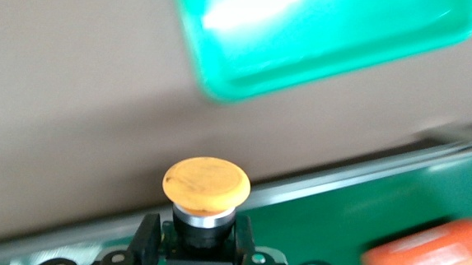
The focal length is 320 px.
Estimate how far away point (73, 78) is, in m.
0.287
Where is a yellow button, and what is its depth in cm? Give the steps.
Position in the image: (205, 185)
Endpoints: (163, 186), (250, 186)
Size in the image = 250 - 163 = 87 px
Actual size ≈ 3.9 cm
Distance = focal length × actual size / size in the image = 320 × 3.9 / 87 = 14.3 cm
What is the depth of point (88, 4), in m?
0.277
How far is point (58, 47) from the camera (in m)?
0.282
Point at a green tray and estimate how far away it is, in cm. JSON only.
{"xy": [289, 2], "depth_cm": 28.5}
